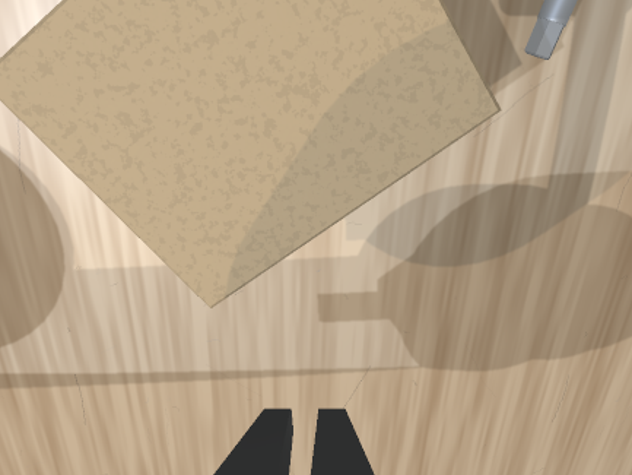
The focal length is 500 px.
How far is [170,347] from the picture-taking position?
21.1cm

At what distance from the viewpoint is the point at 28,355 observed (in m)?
0.212

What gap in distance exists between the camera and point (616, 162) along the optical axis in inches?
7.07

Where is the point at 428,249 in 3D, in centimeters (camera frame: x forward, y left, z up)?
(19.3, -4.4, -0.5)

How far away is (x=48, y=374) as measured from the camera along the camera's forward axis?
21.6 cm

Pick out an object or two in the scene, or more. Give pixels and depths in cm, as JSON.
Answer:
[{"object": "box", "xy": [245, 82], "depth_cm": 9.9}]

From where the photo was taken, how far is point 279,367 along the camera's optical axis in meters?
0.216

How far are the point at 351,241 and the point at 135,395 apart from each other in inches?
4.64

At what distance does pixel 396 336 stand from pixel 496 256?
5.3 centimetres

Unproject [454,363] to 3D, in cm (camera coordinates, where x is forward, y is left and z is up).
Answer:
(21.6, -6.2, -5.6)

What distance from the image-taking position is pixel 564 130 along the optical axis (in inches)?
6.89

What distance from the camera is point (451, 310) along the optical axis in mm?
205

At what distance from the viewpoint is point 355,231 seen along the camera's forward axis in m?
0.190
